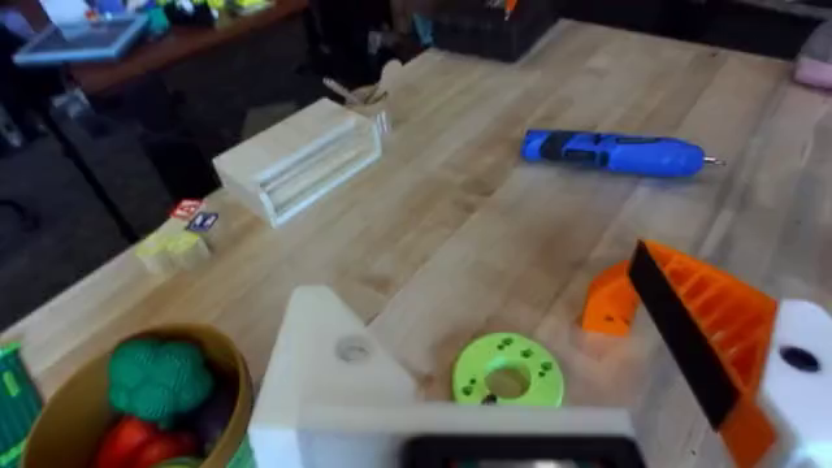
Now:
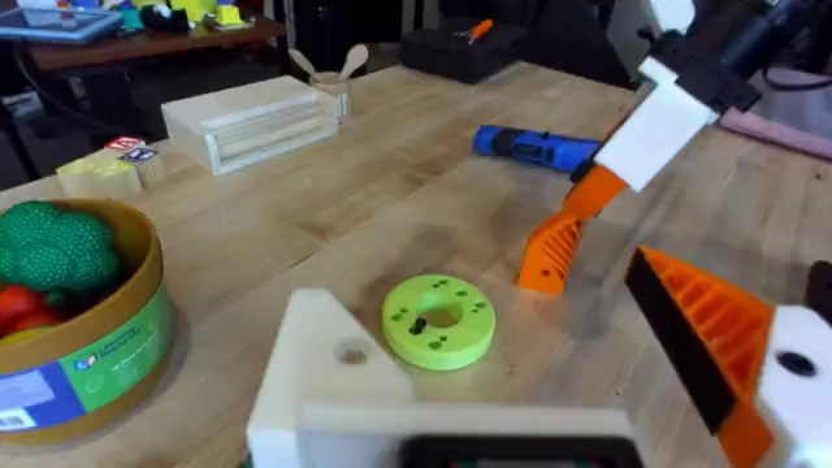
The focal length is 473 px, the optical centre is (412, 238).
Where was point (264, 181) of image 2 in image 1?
[319, 227]
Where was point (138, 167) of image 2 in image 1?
[204, 235]
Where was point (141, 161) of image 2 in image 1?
[205, 229]
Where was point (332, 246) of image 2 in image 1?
[394, 301]
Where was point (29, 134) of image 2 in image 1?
[83, 136]
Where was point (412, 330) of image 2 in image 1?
[482, 403]
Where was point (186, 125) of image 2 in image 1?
[239, 181]
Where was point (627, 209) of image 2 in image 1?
[690, 216]
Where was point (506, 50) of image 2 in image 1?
[545, 14]
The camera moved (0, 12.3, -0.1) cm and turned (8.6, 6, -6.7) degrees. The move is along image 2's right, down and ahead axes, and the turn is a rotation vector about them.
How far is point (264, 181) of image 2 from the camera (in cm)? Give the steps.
Same point in image 1: (319, 227)
Lens distortion: small
Corrected for the turn = (319, 227) rotated by (-8.6, -6, 6.7) degrees = (263, 285)
Parallax in y = 285 - 181 = 104 px
Pixels from centre = 285 - 238 = 47 px
Depth = (focal length * move down - pixels from centre * move ahead) / parallax = (473 * 12.3 - 47 * (-0.1)) / 104 = (5817.9 - (-4.7)) / 104 = 5822.6 / 104 = 56.0 cm
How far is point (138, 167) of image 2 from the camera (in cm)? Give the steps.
Same point in image 1: (204, 235)
Lens distortion: small
Corrected for the turn = (204, 235) rotated by (-8.6, -6, 6.7) degrees = (138, 279)
Parallax in y = 279 - 167 = 112 px
Pixels from centre = 279 - 238 = 41 px
Depth = (focal length * move down - pixels from centre * move ahead) / parallax = (473 * 12.3 - 41 * (-0.1)) / 112 = (5817.9 - (-4.1)) / 112 = 5822 / 112 = 52.0 cm
